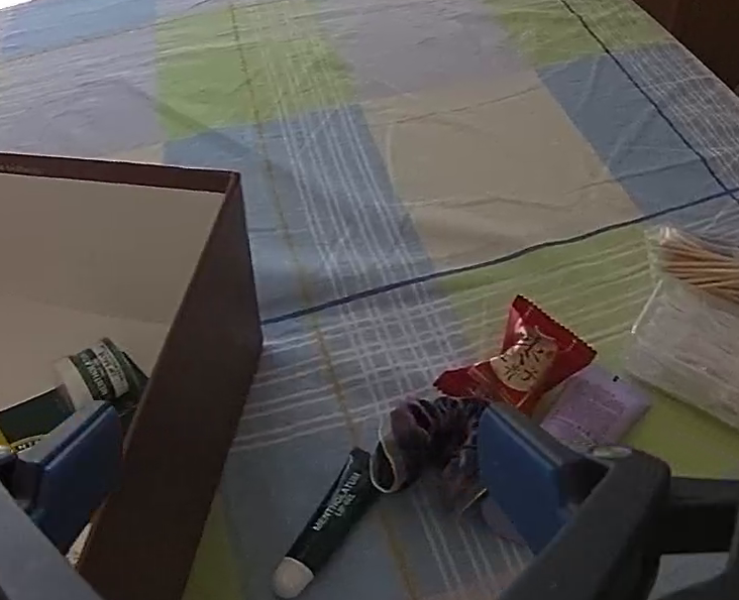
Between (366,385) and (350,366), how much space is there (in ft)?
0.05

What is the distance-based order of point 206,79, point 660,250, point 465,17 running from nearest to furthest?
point 660,250 < point 206,79 < point 465,17

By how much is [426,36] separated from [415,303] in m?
0.28

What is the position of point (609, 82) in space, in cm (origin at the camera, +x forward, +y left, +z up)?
(56.4, -19.5, 17.0)

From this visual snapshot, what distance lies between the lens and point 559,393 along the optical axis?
37.8cm

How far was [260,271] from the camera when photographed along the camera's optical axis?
44.1 cm

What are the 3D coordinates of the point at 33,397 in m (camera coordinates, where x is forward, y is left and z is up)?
(0.370, 0.177, -0.055)

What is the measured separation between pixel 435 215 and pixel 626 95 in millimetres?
211

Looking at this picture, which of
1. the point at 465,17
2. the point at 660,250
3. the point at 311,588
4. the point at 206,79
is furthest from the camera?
the point at 465,17

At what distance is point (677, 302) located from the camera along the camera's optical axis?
38.7 cm

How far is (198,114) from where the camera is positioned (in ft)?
1.77

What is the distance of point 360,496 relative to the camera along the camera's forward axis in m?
0.34

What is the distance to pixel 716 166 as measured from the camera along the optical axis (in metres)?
0.50

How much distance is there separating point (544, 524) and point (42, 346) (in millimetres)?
359

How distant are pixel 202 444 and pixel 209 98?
12.77 inches

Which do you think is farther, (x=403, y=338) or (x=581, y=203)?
(x=581, y=203)

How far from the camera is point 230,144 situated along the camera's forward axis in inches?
20.30

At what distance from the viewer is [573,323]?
16.34 inches

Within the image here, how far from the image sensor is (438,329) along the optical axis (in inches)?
16.37

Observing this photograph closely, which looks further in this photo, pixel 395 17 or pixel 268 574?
pixel 395 17

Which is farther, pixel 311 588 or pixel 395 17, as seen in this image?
pixel 395 17

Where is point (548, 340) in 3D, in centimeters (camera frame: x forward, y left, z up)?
(37.2, -9.0, -2.1)

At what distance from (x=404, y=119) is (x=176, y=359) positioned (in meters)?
0.32
